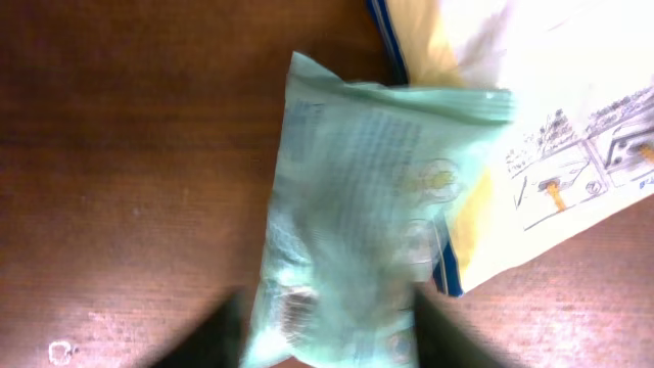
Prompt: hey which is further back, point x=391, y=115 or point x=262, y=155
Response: The farther one is point x=262, y=155.

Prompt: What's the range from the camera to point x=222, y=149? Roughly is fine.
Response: It's about 15 centimeters away.

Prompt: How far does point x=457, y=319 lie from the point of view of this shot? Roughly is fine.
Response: 16 centimeters or so.

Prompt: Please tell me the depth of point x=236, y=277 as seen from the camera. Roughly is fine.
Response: Its depth is about 16 centimeters.

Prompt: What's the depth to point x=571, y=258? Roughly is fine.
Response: Looks like 15 centimeters.

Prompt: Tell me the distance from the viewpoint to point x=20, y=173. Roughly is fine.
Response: 15 centimeters or so.

